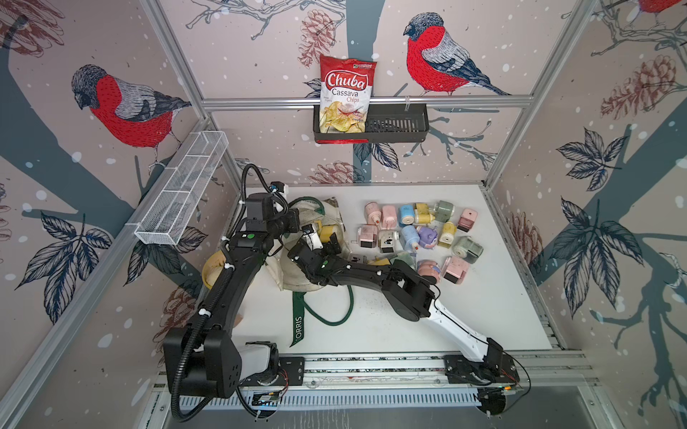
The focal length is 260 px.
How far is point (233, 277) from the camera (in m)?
0.492
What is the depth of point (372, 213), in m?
1.026
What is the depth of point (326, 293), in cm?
89.7
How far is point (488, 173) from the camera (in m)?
1.224
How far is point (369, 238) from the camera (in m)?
0.980
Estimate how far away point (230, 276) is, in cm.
49.2
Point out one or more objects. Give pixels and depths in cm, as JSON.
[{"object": "pink boxy pencil sharpener", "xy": [456, 269], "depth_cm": 89.8}, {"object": "pink square pencil sharpener", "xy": [467, 218], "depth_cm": 103.4}]
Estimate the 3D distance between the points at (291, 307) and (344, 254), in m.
0.250
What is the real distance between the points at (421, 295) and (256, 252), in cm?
39.2
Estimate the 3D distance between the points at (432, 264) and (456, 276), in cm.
8.8
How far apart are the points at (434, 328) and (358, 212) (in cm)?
59.8
